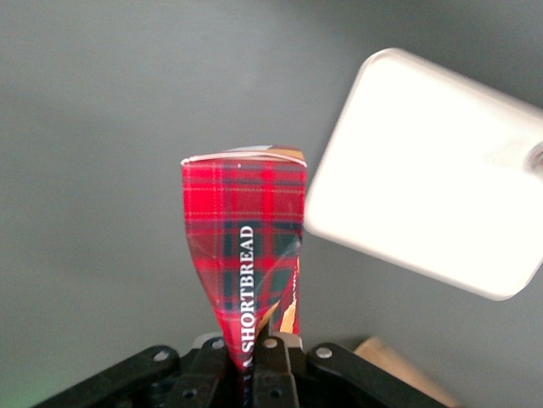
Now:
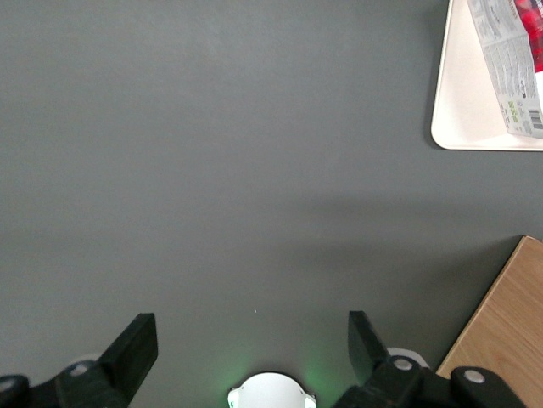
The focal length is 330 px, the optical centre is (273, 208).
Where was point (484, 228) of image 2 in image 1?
[326, 323]
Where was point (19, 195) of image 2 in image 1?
out of view
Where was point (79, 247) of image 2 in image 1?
out of view
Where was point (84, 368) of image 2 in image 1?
on the gripper
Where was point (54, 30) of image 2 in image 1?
out of view
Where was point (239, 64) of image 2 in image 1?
[108, 60]
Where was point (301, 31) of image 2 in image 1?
[190, 52]
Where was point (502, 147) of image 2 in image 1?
[363, 249]
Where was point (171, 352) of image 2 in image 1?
out of view
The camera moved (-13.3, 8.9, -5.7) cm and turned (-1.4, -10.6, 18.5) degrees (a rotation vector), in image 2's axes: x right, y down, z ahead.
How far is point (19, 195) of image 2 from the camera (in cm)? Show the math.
In image 1: out of view, so can't triangulate
Depth by eye ≈ 60.8 cm
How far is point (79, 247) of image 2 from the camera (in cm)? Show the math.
In image 1: out of view, so can't triangulate
Depth by eye ≈ 63.3 cm
